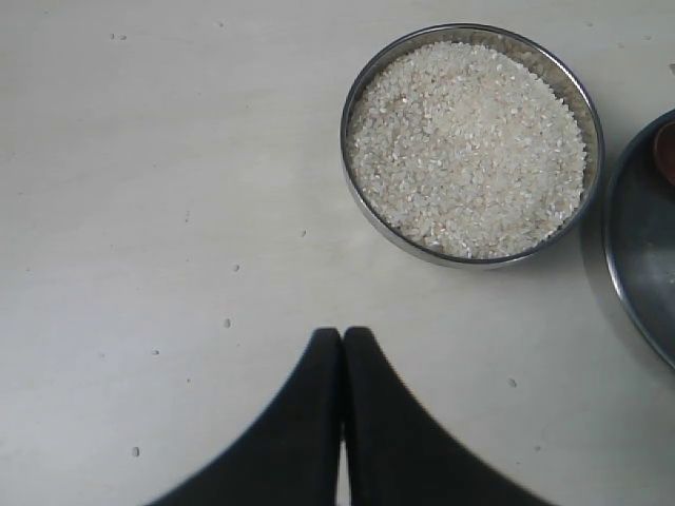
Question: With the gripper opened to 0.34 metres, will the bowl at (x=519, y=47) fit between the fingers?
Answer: Yep.

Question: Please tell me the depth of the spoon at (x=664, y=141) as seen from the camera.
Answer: It's 0.332 metres away.

